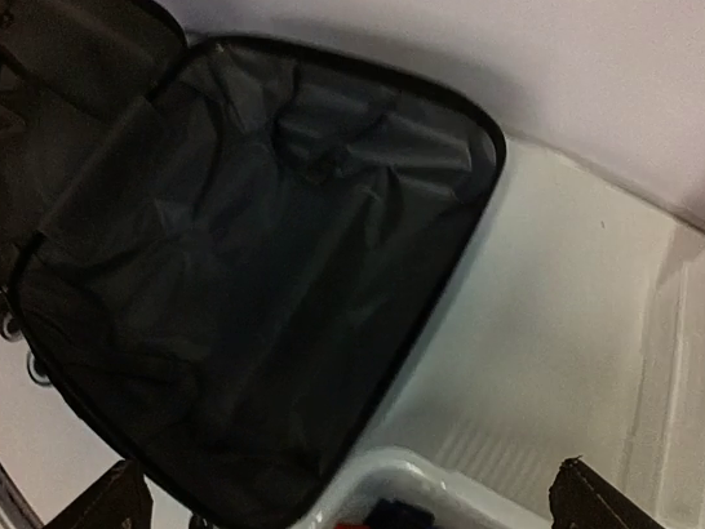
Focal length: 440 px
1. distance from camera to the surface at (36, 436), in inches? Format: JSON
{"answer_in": 16.9}
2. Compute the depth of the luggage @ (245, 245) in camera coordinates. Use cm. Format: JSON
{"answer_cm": 46.9}
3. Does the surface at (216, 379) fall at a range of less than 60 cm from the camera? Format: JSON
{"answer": true}
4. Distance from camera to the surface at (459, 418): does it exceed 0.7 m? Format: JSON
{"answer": false}
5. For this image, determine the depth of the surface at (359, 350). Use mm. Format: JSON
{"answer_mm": 404}
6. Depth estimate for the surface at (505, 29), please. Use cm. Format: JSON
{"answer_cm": 39.8}
